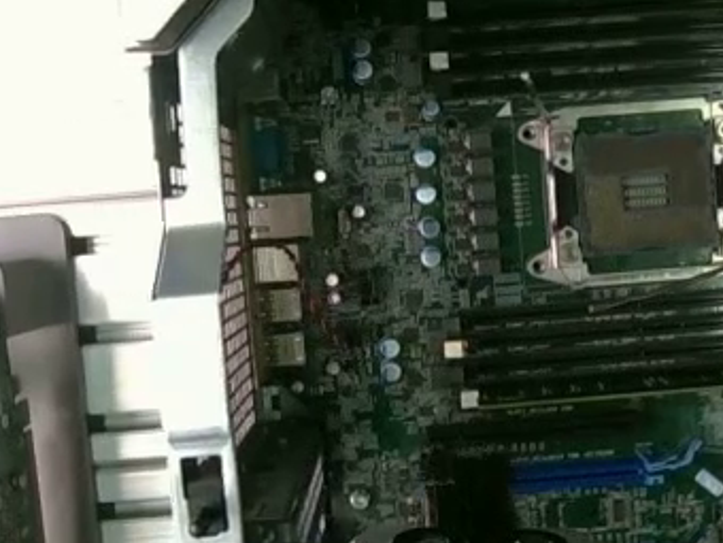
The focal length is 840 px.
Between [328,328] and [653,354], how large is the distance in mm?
137

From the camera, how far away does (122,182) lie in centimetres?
37.5

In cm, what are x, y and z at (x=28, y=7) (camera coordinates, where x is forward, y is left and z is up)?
(37.2, 14.6, 11.6)

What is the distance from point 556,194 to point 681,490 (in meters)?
0.138

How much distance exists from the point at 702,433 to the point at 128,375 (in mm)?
252

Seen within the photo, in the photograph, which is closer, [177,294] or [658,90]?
[177,294]

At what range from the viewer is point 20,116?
0.376m

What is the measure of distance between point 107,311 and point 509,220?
181 millimetres

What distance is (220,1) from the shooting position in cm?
21.6

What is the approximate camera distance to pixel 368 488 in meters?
0.361

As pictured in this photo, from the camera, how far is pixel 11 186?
37.8cm

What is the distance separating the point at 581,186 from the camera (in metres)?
0.344

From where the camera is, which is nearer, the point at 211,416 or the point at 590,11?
the point at 211,416

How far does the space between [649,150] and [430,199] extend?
94 millimetres

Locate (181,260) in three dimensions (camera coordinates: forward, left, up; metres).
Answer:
(0.213, 0.045, 0.003)

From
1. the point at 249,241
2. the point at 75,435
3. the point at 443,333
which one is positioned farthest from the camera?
the point at 75,435

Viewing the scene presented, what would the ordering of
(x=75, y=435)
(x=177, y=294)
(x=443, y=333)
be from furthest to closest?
(x=75, y=435), (x=443, y=333), (x=177, y=294)

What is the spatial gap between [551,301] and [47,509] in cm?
23.9

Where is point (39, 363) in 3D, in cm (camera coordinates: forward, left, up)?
(37.9, 14.1, -4.0)

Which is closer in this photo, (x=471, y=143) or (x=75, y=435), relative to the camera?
(x=471, y=143)

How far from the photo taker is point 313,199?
1.150 feet

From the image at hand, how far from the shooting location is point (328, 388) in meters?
0.357

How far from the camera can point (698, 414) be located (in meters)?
0.350
